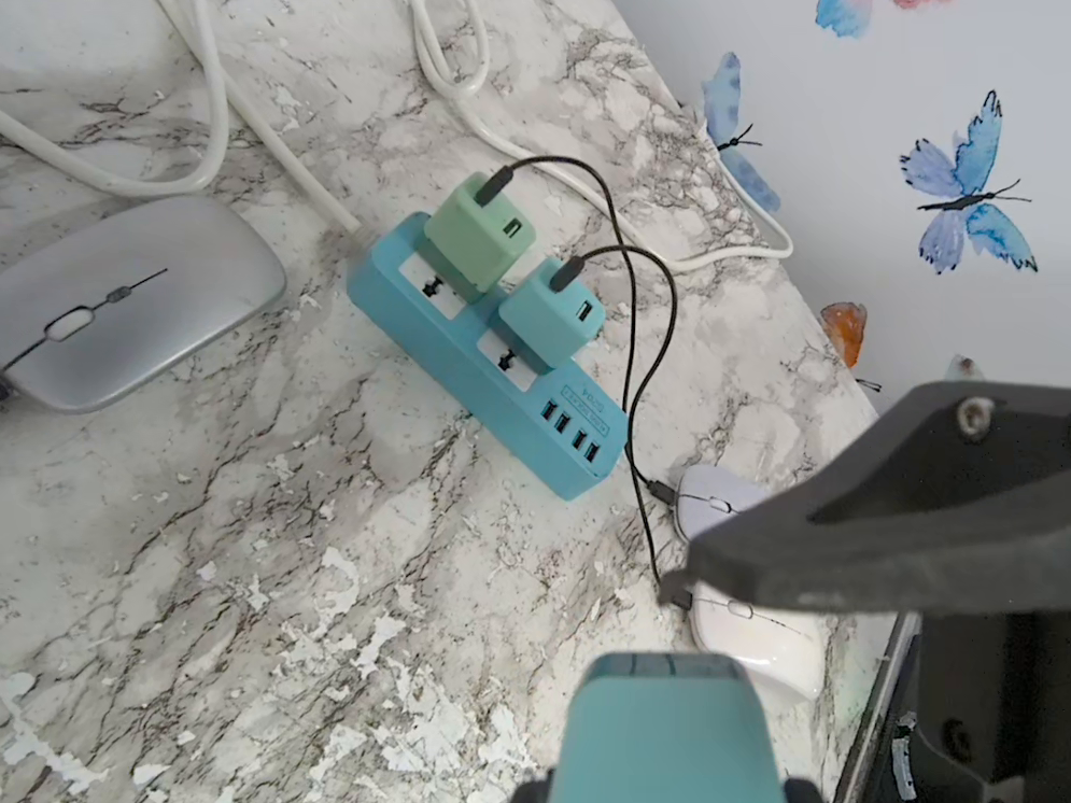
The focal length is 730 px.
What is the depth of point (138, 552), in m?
0.265
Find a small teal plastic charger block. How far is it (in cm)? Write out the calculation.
Position in the image: (552, 322)
Edge pixels: (520, 346), (583, 285)
Span in pixels = sqrt((583 - 520)^2 + (346 - 285)^2) = 88 px
Real span: about 4.4 cm
Distance = focal length * real span / span in pixels = 730 * 4.4 / 88 = 36.5 cm
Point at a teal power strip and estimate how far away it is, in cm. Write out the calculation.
Position in the image: (552, 417)
Edge pixels: (375, 244), (609, 471)
Span in pixels = sqrt((609 - 375)^2 + (471 - 244)^2) = 326 px
Real span: about 15.9 cm
Distance = focal length * real span / span in pixels = 730 * 15.9 / 326 = 35.6 cm
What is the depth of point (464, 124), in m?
0.458
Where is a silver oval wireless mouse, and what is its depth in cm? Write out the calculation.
Position in the image: (157, 277)
Edge pixels: (81, 229), (167, 367)
Span in pixels = sqrt((167 - 81)^2 + (367 - 229)^2) = 163 px
Real span: about 5.9 cm
Distance = focal length * real span / span in pixels = 730 * 5.9 / 163 = 26.4 cm
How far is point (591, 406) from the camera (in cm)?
39.9
